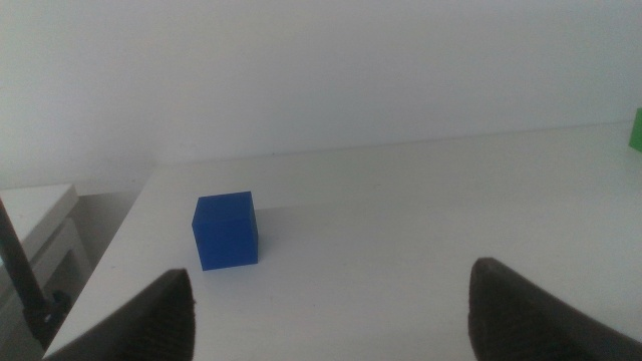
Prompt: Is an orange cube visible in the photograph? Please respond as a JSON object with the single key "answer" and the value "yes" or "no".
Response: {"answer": "no"}

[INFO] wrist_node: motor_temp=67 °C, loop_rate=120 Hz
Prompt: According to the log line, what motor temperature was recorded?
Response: 67 °C

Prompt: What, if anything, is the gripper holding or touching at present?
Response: Nothing

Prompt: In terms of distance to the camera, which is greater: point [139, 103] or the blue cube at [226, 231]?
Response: point [139, 103]

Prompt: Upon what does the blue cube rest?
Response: A flat white surface

